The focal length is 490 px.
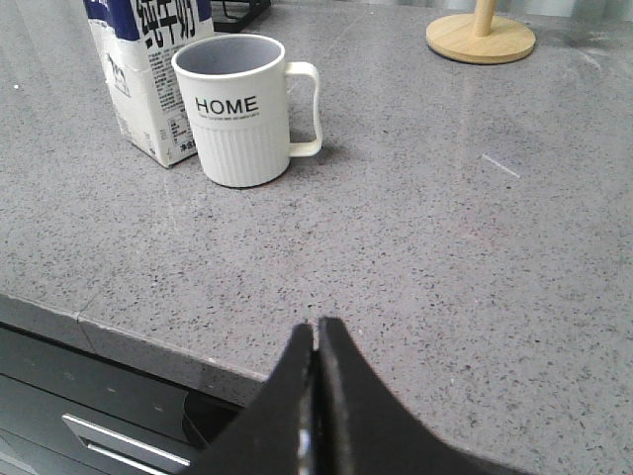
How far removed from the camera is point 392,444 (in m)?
0.066

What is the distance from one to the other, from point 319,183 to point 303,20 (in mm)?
390

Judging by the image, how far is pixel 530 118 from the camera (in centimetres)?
45.8

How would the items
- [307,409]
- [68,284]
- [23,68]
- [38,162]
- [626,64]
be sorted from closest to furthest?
1. [307,409]
2. [68,284]
3. [38,162]
4. [626,64]
5. [23,68]

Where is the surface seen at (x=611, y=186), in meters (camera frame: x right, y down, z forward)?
(0.228, -0.030, 0.375)

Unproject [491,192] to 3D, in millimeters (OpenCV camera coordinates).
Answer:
(136, -26, 376)

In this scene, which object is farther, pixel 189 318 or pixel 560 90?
pixel 560 90

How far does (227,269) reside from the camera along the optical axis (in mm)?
325

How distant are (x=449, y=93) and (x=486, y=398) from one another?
34.3 centimetres

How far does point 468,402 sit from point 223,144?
0.240 m

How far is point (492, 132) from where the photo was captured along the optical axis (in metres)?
0.442

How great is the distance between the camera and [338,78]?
0.543 meters

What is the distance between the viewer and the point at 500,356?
0.267 meters

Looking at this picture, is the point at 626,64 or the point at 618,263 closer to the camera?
the point at 618,263

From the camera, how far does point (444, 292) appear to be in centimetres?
30.2

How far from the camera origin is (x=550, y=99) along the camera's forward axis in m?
0.485

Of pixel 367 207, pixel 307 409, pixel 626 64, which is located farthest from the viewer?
pixel 626 64

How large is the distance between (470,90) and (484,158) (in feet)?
0.421

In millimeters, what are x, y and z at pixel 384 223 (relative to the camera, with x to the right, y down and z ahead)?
(51, -2, 354)

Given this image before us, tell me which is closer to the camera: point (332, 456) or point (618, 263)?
point (332, 456)

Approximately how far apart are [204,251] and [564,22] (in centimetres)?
57.6

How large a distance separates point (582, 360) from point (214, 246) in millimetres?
235

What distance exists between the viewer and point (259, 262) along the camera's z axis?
329 millimetres
